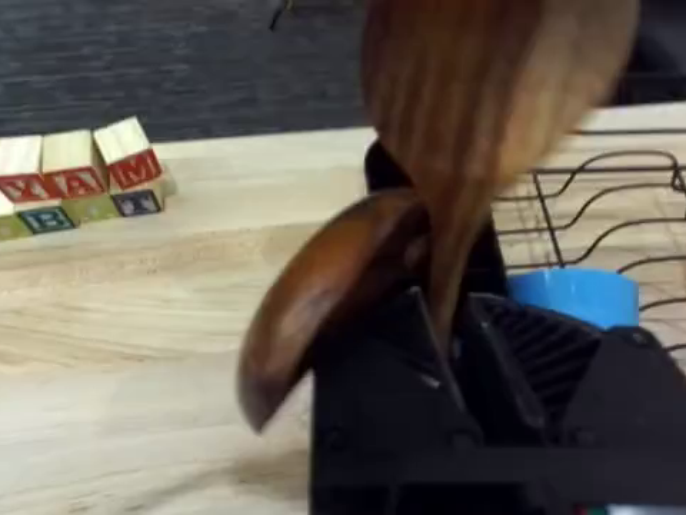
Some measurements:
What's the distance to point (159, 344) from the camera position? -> I'd say 13.0 inches.
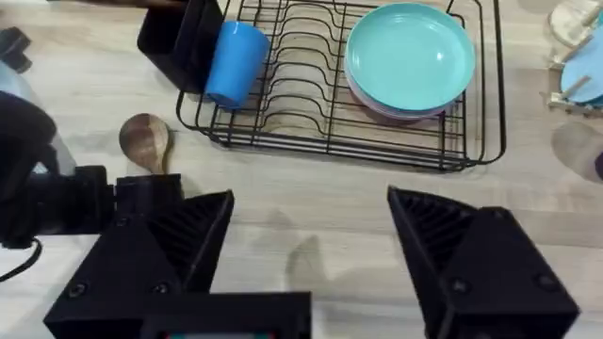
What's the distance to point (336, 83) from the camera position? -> I'd say 21.1 inches.
